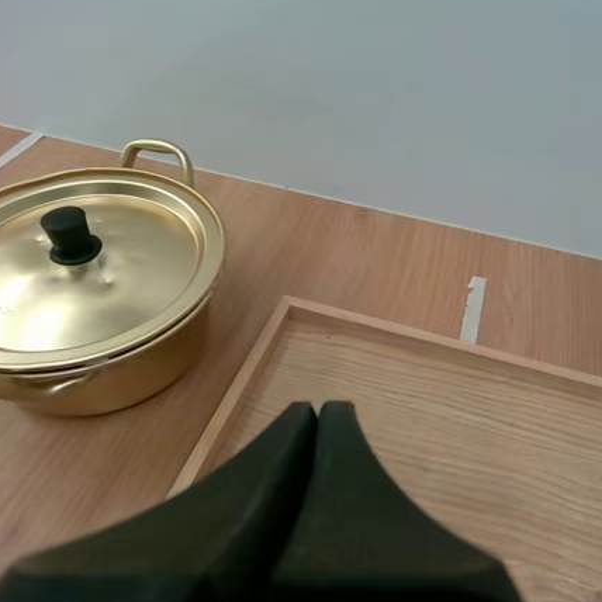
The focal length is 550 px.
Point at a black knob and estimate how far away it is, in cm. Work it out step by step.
Position in the image: (76, 245)
Opposite edges: (55, 209), (82, 264)
Apparent size = √((82 - 55)² + (264 - 209)²) = 61 px
True size ≈ 3.4 cm
Distance = focal length × true size / apparent size = 550 × 3.4 / 61 = 30.7 cm
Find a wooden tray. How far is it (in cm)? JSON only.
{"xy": [549, 463], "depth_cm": 31.7}
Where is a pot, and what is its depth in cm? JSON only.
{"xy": [73, 279], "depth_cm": 30.0}
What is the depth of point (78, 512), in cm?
28.4
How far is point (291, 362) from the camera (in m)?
0.35
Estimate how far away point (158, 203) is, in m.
0.37
